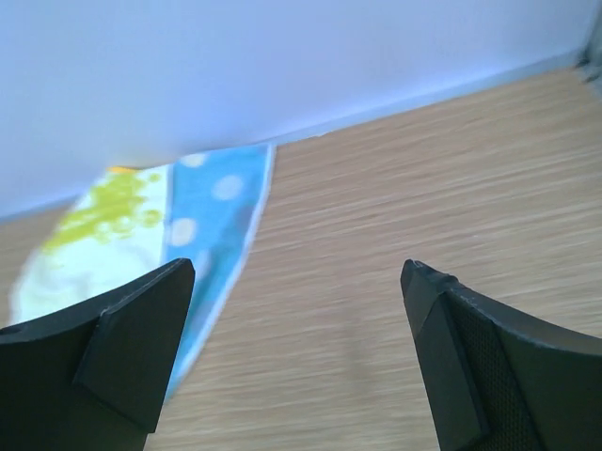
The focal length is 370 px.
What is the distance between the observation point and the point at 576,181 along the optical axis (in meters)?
0.38

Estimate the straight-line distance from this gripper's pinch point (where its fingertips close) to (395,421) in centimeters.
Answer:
23.5

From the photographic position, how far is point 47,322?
0.08 metres

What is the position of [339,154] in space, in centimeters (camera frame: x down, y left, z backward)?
(-9.5, -4.9, -49.4)

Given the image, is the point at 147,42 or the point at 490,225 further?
the point at 147,42

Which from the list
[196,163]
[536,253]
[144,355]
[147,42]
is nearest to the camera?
[144,355]

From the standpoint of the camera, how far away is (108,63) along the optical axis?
44.7 centimetres

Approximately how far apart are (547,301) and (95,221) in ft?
1.89

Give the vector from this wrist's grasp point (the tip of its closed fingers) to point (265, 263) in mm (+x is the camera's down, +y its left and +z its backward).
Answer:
(27, 40, -285)

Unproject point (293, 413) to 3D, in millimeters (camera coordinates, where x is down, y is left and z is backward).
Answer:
(174, 9, -338)

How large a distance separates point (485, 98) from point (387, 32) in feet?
0.51

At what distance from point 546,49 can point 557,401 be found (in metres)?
0.55

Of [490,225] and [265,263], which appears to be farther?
[265,263]

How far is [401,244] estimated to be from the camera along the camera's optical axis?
39.8 centimetres

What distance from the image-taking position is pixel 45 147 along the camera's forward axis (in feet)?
1.80

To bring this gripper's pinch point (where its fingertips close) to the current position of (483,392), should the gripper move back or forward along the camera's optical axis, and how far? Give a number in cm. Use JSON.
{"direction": "back", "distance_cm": 6.5}

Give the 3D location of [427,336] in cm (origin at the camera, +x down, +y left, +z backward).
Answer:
(3.7, -4.1, -12.2)

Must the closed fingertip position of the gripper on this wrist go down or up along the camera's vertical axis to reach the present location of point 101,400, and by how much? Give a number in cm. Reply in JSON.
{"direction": "down", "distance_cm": 2.2}

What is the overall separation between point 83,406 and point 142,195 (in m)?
0.51

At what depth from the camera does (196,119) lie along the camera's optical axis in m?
0.53

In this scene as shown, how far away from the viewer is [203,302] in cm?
42.8

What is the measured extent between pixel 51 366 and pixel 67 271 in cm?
53.2

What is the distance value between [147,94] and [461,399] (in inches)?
20.17

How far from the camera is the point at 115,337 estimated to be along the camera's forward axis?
0.293 ft

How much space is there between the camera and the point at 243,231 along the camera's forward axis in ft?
1.53

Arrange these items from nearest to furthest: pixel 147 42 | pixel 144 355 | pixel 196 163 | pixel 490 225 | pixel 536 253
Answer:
pixel 144 355, pixel 536 253, pixel 490 225, pixel 147 42, pixel 196 163

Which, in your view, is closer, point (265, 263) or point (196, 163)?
point (265, 263)
